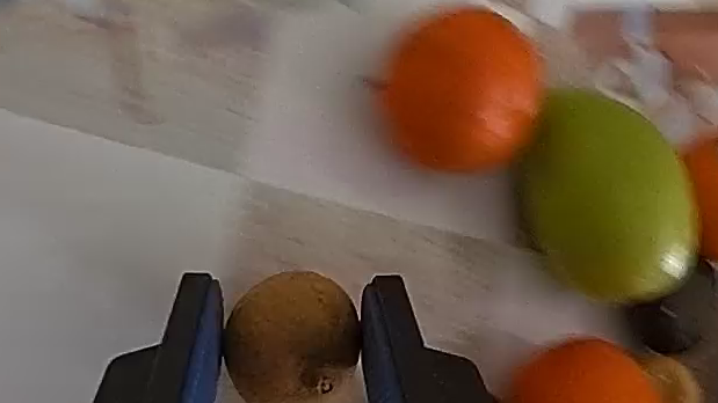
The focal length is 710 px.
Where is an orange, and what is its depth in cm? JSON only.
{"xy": [459, 93], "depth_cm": 13.6}
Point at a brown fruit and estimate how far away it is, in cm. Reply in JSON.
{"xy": [292, 329], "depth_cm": 11.7}
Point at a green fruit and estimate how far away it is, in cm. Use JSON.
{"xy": [608, 203], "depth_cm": 13.9}
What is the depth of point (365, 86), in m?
0.161
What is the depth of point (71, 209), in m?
0.136
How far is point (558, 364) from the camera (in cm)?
13.3
